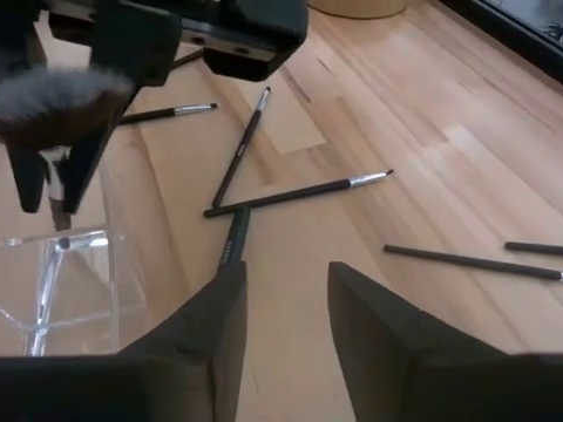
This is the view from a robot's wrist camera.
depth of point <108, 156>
276 mm.
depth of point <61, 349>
189 mm.
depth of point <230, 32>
157 mm.
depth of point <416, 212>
266 mm.
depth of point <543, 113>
349 mm.
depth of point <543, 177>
298 mm.
